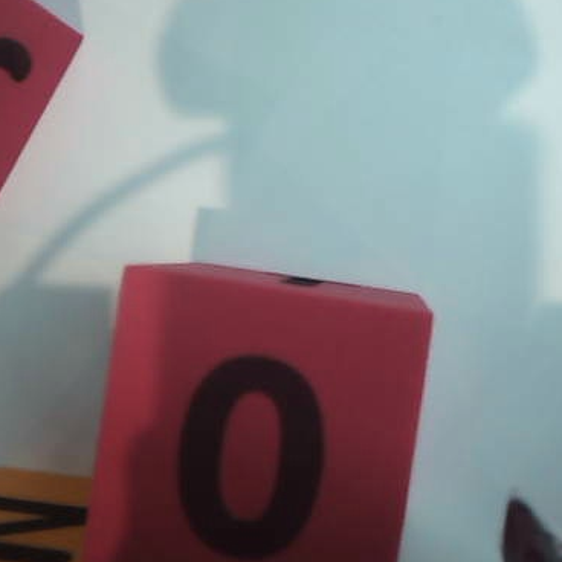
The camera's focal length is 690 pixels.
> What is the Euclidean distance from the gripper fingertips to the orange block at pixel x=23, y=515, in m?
Something like 0.063 meters.
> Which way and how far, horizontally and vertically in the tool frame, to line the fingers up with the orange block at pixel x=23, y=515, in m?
Move the gripper 0.045 meters left and 0.036 meters down.
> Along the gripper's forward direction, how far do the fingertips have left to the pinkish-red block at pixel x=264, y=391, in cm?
Something like 1.9 centimeters.
